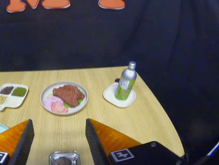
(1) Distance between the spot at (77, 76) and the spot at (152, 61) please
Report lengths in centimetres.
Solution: Just about 50.0 cm.
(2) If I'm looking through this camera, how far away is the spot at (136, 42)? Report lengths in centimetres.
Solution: Roughly 80.3 cm from the viewpoint.
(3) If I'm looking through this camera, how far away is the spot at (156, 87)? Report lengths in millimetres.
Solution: About 899 mm from the camera.
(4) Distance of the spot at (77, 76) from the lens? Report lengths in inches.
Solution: The spot at (77, 76) sits about 29.4 in away.
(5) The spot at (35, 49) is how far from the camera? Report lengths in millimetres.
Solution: Maybe 669 mm.
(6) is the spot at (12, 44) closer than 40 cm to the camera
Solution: nope
